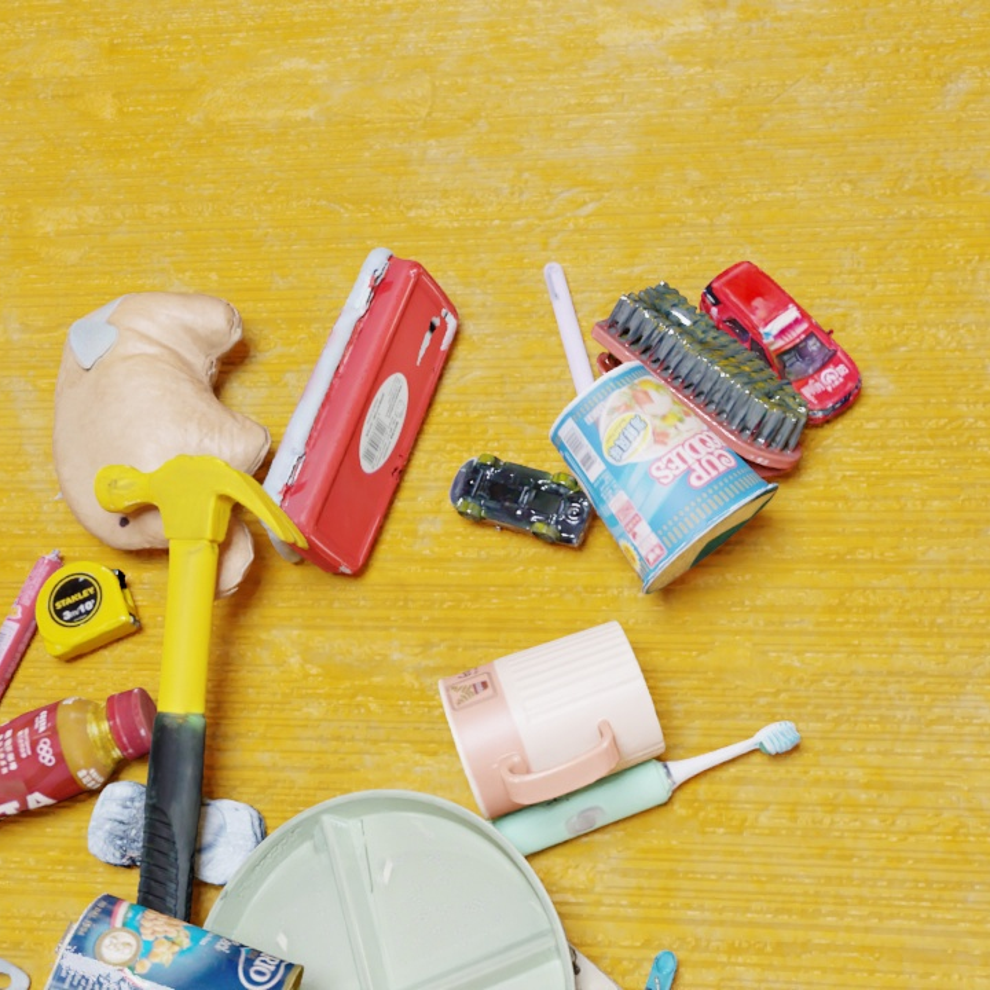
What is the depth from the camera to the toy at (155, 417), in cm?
80.0
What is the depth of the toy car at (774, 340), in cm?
79.1
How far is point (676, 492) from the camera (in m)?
0.679
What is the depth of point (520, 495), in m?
0.760
